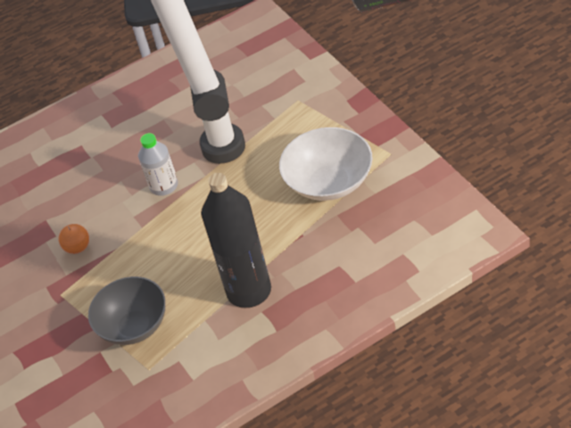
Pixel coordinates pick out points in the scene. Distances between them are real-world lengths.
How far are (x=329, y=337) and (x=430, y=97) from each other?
5.651 ft

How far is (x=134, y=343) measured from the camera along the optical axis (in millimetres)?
2005

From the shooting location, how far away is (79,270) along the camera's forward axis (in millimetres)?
2176

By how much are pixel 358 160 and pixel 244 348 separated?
18.68 inches

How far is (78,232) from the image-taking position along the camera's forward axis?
2.17 metres

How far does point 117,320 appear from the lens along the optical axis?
6.808 ft

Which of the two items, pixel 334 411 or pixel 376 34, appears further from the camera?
pixel 376 34

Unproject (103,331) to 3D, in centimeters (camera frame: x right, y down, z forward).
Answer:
(-33.7, 21.7, 204.3)

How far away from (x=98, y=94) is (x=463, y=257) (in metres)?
0.95

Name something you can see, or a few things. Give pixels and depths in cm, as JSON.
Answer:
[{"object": "bottle", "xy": [235, 244], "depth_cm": 191.5}]

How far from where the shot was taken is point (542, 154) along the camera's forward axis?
3.33m

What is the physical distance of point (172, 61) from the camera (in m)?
2.55

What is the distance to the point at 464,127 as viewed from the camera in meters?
3.45

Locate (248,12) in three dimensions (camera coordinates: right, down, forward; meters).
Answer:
(-0.088, -0.481, 2.624)

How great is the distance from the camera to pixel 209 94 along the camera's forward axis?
2.17 metres

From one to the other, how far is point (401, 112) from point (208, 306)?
162.5cm

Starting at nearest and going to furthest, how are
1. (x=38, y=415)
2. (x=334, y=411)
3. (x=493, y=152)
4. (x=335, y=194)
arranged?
(x=38, y=415) → (x=335, y=194) → (x=334, y=411) → (x=493, y=152)

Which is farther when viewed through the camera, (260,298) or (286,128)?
(286,128)
